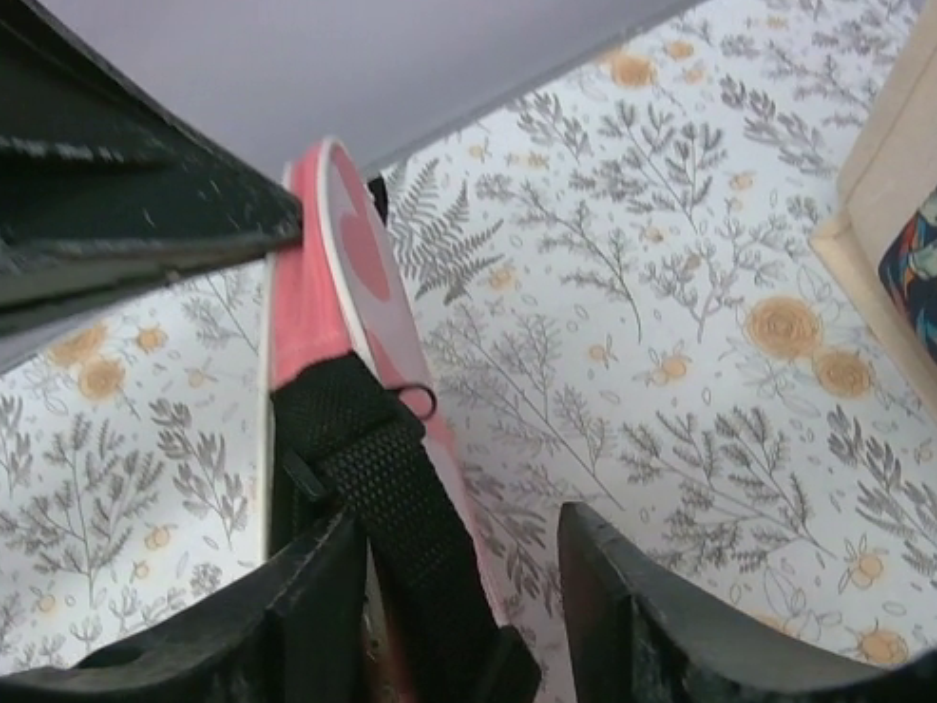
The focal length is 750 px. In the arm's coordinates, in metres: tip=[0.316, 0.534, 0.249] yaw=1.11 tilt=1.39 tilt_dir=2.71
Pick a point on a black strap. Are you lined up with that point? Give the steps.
Black strap: at (350, 439)
Spot straight below the gripper: (456, 524)
Offset right in the picture: about -0.019 m
Offset up in the picture: about 0.014 m
Picture right, in the arm's axes = (cos(yaw), sin(yaw)) = (cos(1.11), sin(1.11)) = (0.445, 0.896)
Picture up, in the arm's axes = (-sin(yaw), cos(yaw)) = (-0.896, 0.445)
Move = offset right * picture right + offset up * picture up = -0.019 * (0.445, 0.896) + 0.014 * (-0.896, 0.445) = (-0.021, -0.011) m
New position = tip + move = (0.316, 0.534) + (-0.021, -0.011) = (0.295, 0.523) m
Length of the move = sqrt((-0.021)^2 + (-0.011)^2) = 0.024 m
Lined up (within 0.02 m)? 0.024 >= 0.02, so no
